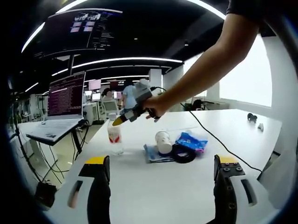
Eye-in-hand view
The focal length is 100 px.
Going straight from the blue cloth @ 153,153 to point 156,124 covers 0.408 metres.
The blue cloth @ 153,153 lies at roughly 0.386 metres from the camera.
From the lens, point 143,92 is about 0.334 metres away.
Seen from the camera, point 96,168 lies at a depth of 0.073 metres.
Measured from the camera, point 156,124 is 0.785 metres away.
